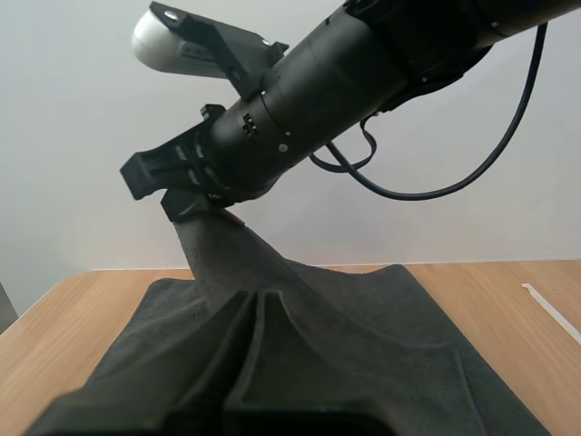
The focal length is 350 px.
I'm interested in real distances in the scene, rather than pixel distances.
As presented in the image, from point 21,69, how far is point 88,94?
0.257 ft

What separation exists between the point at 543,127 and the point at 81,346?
619 millimetres

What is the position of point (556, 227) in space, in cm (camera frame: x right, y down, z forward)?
(37.7, 1.7, 50.6)

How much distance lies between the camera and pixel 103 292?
1.607 feet

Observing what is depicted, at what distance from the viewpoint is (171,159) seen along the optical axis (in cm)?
20.5

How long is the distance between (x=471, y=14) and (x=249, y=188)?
0.152 meters

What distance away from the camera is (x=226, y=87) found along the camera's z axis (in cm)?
42.8

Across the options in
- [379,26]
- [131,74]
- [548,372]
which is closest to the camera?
[379,26]

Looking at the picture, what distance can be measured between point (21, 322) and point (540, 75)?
70.6cm

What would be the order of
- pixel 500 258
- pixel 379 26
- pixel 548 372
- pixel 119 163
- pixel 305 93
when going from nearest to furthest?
pixel 379 26 < pixel 305 93 < pixel 548 372 < pixel 119 163 < pixel 500 258

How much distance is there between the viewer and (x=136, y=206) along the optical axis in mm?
497

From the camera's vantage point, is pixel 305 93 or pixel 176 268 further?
pixel 176 268

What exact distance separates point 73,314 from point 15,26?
34.7 centimetres

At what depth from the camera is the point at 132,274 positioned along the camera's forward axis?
1.728 ft

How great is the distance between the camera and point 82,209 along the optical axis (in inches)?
19.68

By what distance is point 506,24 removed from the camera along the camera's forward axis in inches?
5.90

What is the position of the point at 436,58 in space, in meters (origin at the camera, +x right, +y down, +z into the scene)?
(0.066, -0.074, 0.166)

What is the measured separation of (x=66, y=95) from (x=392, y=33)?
16.92 inches

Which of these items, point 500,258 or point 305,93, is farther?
point 500,258

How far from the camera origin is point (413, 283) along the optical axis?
1.546 feet

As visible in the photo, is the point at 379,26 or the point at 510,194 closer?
the point at 379,26

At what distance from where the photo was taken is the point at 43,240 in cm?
52.1

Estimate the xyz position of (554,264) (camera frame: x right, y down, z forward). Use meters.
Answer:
(0.378, 0.072, 0.513)
